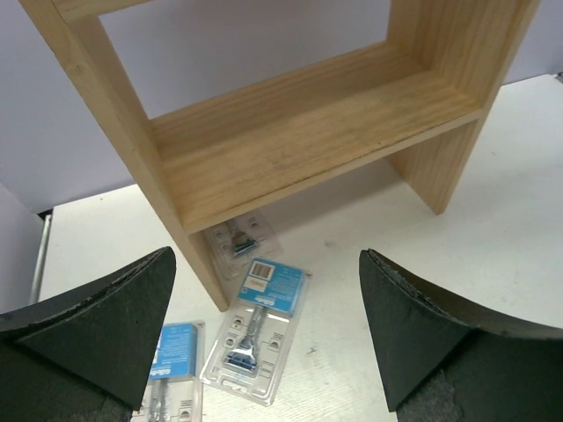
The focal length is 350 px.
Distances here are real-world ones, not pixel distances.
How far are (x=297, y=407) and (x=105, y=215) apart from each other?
48.4 cm

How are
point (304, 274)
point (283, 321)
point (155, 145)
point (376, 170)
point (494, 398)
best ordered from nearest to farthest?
point (494, 398), point (155, 145), point (283, 321), point (304, 274), point (376, 170)

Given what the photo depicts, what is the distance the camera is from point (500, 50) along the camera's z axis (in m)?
0.36

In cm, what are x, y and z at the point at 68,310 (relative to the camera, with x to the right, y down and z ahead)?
(-5.0, 2.2, 8.0)

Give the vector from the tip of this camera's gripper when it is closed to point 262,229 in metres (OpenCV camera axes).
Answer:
(-0.024, 0.008, 0.444)

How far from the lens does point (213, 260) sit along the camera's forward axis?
22.30 inches

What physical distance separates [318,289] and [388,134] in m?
0.25

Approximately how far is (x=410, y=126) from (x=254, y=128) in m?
0.18

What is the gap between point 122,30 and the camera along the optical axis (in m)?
0.48

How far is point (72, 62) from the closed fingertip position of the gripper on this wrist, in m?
0.17

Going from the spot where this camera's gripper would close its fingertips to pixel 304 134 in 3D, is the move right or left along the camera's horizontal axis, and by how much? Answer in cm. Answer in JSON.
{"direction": "right", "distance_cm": 3.5}

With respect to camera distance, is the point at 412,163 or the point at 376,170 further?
the point at 376,170

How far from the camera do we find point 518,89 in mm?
747

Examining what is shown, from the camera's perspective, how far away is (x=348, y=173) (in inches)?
25.69

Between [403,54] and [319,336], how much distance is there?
1.364ft

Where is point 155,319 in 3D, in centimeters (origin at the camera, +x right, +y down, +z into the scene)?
(-4.5, 3.8, 12.5)

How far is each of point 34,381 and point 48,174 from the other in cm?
68.6

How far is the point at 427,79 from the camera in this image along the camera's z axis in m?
0.45

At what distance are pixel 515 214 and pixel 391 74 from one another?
1.044ft

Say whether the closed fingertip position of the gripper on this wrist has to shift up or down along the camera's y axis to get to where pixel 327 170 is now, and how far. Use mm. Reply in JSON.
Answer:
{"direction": "up", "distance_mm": 65}

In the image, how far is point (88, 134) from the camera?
0.59 metres

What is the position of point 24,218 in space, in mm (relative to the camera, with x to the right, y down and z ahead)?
(-485, 7, 649)

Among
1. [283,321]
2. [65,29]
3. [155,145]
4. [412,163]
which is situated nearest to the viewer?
[65,29]

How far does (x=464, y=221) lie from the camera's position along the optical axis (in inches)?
22.22

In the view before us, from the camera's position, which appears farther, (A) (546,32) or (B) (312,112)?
(A) (546,32)

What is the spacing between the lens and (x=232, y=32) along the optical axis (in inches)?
20.47

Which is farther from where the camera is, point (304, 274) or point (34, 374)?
point (304, 274)
